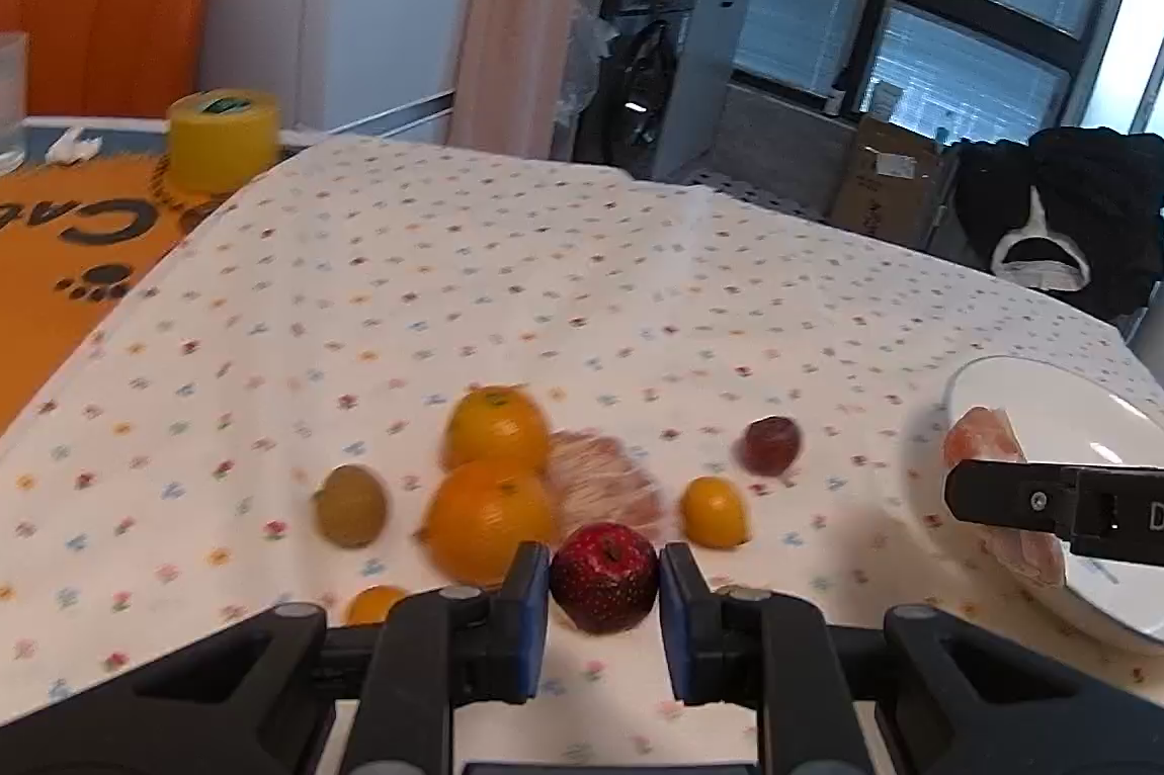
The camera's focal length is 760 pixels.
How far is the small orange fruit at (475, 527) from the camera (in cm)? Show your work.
Real size ≈ 4.4 cm
Opposite edges: (434, 562), (537, 477)
Size in pixels = √((537 - 434)² + (562 - 477)²) = 134 px
Depth = focal length × real size / size in pixels = 760 × 4.4 / 134 = 25.0 cm
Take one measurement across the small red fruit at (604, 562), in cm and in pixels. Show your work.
Real size ≈ 2.3 cm
Opposite edges: (604, 522), (604, 633)
Size in pixels = 633 - 522 = 111 px
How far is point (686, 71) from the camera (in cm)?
221.3
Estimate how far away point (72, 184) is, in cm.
41.3
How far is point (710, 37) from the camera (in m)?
2.27
